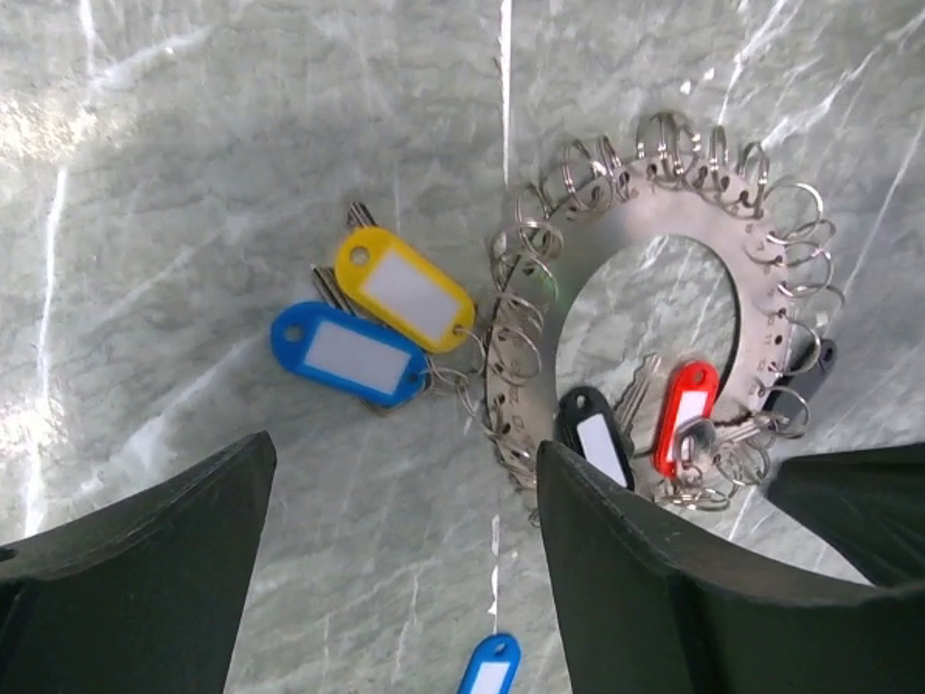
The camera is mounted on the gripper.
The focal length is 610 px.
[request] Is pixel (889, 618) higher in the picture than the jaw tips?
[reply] no
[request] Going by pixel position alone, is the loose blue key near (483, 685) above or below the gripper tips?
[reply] below
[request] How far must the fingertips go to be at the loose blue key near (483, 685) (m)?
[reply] 0.147 m
